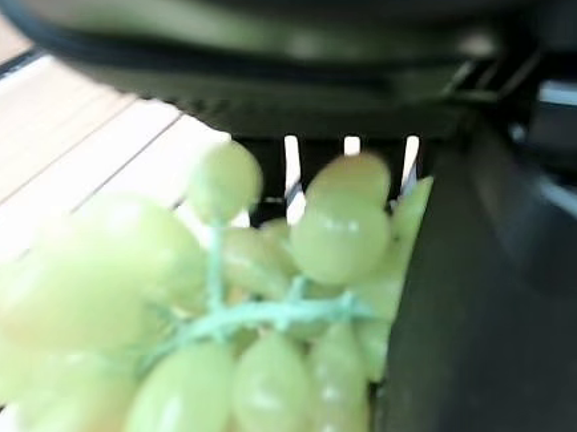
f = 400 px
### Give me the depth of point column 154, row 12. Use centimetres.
5.6 cm

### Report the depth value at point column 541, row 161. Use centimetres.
5.0 cm

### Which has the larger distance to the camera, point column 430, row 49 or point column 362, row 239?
Point column 362, row 239

